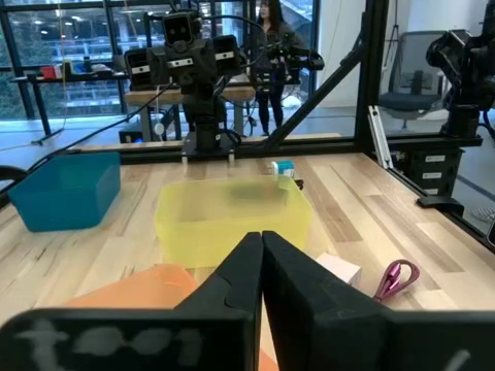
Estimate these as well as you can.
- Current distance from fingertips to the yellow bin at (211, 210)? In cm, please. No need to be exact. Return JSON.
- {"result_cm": 39}
